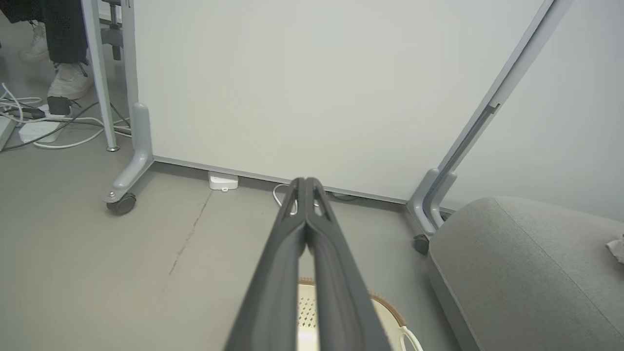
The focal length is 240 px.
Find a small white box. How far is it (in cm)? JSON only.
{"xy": [224, 182], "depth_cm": 80.1}
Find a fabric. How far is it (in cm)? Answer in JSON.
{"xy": [57, 12], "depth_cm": 87.3}
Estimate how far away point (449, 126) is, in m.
0.750
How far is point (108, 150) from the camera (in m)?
0.810
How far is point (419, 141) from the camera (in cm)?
77.4
